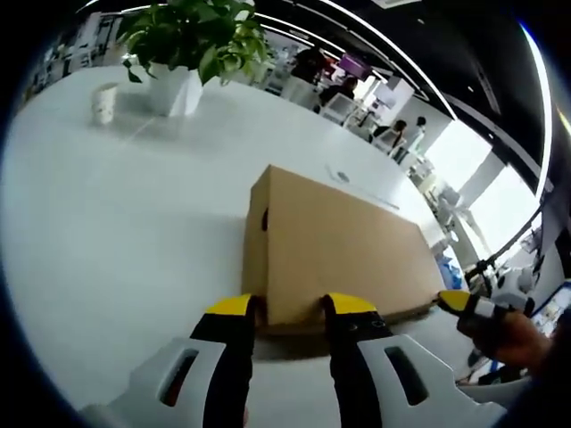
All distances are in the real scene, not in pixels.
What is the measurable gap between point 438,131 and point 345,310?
6046mm

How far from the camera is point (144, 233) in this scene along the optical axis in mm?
166

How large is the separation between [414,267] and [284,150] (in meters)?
0.366

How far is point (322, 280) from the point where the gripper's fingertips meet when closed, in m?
0.024

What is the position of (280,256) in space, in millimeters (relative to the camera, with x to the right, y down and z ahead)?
(-8, 29, 126)

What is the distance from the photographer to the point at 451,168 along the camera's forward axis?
11.089 ft

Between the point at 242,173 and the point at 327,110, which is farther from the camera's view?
the point at 327,110

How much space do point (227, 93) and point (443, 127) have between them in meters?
5.812

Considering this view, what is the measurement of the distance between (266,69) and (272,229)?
318.4 cm

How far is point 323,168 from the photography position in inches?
18.22

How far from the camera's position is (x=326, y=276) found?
13.1 cm

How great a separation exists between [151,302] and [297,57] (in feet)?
9.573

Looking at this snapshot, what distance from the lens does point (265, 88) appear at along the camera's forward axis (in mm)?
2467

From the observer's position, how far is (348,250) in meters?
0.158

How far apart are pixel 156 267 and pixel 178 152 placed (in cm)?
20.7

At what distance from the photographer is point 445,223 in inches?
104.87

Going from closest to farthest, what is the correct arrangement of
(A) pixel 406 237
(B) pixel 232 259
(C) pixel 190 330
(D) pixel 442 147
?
(C) pixel 190 330 → (B) pixel 232 259 → (A) pixel 406 237 → (D) pixel 442 147

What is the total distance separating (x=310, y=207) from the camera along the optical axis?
0.550 feet

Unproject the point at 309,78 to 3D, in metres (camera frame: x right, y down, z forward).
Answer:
(0.233, -1.854, 2.134)

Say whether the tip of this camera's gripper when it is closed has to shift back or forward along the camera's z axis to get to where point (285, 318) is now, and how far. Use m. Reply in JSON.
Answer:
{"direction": "back", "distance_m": 0.025}

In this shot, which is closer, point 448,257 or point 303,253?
point 303,253

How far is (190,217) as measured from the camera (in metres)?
0.213

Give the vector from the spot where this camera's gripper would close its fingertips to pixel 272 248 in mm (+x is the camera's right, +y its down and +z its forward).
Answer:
(-11, -26, 2)

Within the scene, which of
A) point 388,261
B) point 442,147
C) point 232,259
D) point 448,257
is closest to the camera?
point 388,261

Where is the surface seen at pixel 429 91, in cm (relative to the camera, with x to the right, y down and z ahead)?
(407.4, -360.6, 359.3)

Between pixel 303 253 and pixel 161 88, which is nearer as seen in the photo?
pixel 303 253

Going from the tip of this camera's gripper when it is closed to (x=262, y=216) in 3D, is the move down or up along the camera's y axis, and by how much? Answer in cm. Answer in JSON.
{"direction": "up", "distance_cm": 4.8}
